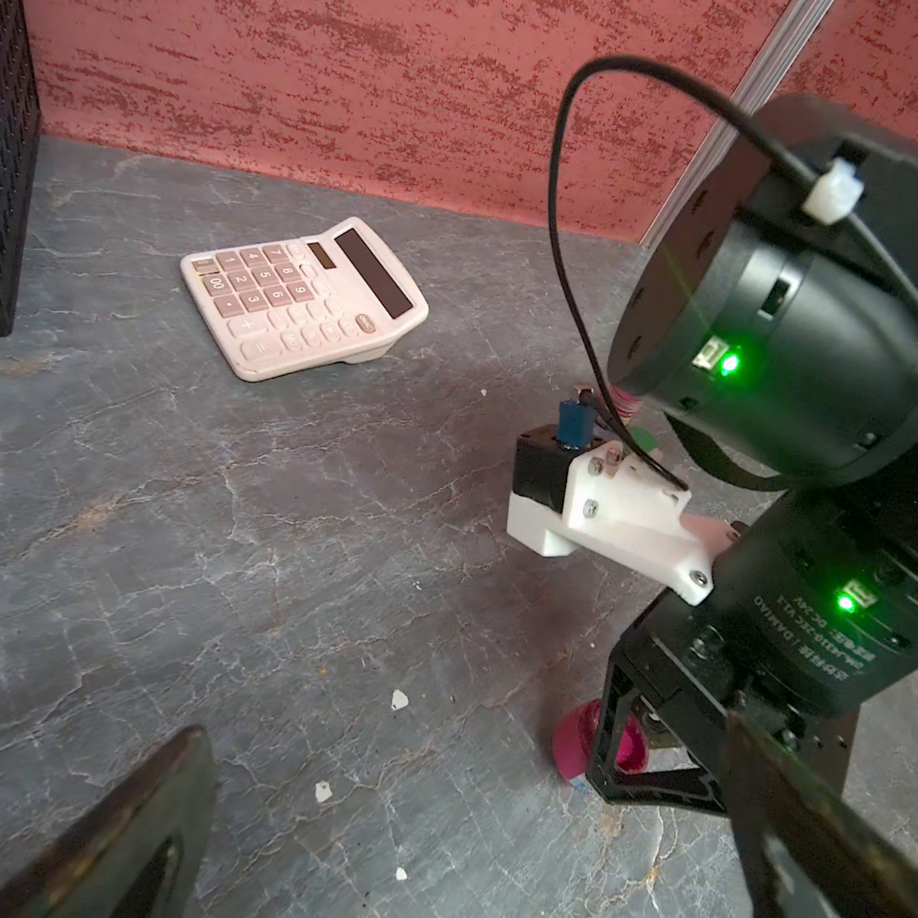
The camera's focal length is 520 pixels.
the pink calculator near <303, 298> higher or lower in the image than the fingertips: Higher
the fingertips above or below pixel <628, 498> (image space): Below
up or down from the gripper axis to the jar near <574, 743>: Down
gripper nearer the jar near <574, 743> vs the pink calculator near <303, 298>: The jar
